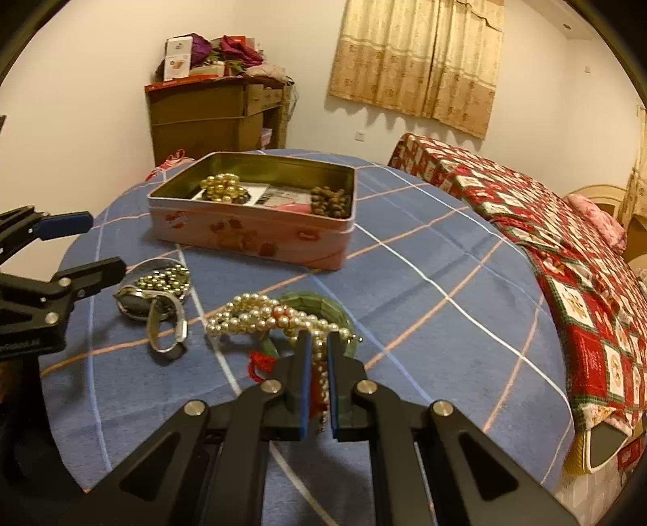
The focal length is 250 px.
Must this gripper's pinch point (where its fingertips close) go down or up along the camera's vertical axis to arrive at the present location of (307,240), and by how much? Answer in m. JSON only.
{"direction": "up", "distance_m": 0.065}

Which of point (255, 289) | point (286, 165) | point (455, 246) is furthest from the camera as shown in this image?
point (286, 165)

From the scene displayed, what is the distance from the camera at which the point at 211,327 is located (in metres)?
0.142

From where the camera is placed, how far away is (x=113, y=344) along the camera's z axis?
123 millimetres

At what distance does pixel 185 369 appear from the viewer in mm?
128

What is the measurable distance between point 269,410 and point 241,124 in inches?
50.11

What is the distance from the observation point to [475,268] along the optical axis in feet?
0.778

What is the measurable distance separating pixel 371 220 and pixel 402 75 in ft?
6.968

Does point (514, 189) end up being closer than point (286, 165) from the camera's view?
No

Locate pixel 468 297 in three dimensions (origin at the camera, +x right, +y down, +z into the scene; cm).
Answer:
(14.3, 2.0, 20.2)

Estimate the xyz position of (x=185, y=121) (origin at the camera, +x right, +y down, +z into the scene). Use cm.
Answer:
(-68.0, -80.3, 97.4)

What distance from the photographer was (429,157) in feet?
2.729

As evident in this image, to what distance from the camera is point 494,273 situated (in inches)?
9.10

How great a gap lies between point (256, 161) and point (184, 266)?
194 millimetres

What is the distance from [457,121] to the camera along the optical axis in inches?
65.33

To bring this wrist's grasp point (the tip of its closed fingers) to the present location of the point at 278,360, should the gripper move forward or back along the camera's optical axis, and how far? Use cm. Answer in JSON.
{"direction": "back", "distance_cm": 3.6}

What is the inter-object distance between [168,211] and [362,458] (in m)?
0.240

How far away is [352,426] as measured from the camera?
64mm

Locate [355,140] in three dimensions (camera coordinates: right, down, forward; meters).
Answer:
(0.369, -1.261, 2.050)

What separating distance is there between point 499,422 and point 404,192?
0.345 metres

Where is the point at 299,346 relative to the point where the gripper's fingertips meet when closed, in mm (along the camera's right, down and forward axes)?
(-8, -7, -30)

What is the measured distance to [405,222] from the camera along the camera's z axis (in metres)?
0.293

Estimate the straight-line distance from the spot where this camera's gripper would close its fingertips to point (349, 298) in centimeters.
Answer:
6.7

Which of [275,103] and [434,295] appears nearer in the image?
[434,295]

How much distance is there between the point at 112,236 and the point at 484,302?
390 mm

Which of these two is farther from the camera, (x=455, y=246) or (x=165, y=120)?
(x=165, y=120)

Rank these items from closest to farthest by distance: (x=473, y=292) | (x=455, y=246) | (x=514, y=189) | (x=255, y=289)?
(x=255, y=289) → (x=473, y=292) → (x=455, y=246) → (x=514, y=189)
